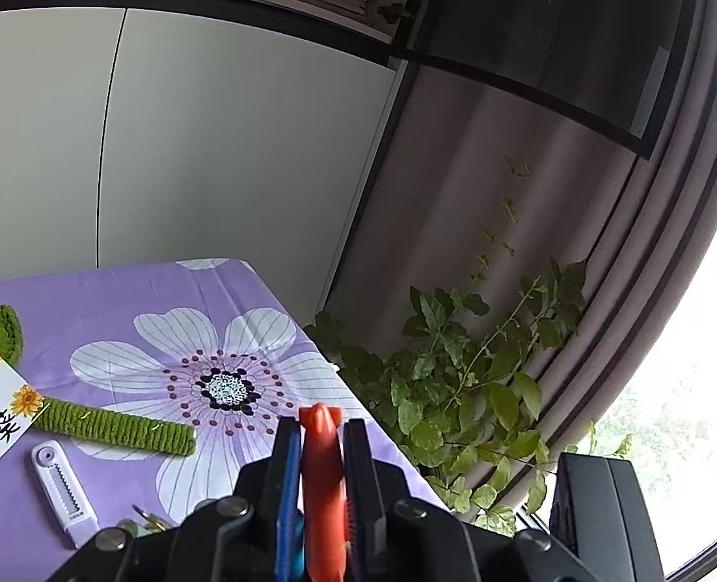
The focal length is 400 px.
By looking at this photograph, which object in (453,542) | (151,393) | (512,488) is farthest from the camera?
(512,488)

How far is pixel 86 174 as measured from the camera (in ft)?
1.579

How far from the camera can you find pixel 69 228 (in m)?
0.505

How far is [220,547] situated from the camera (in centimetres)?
6.1

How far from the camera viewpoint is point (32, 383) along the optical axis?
23.0 centimetres

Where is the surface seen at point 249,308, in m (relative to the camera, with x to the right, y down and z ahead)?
(-0.117, 0.018, 0.418)

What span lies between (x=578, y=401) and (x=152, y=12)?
915 millimetres

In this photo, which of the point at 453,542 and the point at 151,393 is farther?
the point at 151,393

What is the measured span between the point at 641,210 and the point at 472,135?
0.344m

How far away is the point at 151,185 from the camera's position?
1.865 ft

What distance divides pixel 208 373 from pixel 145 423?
0.089m

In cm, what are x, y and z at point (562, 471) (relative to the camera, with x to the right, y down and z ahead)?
(6.6, 5.5, 10.4)

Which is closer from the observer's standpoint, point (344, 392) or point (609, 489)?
point (609, 489)

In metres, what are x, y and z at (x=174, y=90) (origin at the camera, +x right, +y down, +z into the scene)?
(-0.268, -0.311, 0.502)

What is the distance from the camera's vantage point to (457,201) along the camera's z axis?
756mm

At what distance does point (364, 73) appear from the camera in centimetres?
69.0

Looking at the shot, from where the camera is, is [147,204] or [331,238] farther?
[331,238]

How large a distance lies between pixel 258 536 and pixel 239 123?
65.5 centimetres

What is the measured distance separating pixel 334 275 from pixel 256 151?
1.318 ft

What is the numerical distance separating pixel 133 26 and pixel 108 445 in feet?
1.750

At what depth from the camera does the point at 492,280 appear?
0.690 meters

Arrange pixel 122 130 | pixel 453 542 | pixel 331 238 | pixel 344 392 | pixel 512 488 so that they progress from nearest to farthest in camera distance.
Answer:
pixel 453 542 < pixel 344 392 < pixel 122 130 < pixel 512 488 < pixel 331 238

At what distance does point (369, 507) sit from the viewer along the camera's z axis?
0.080m
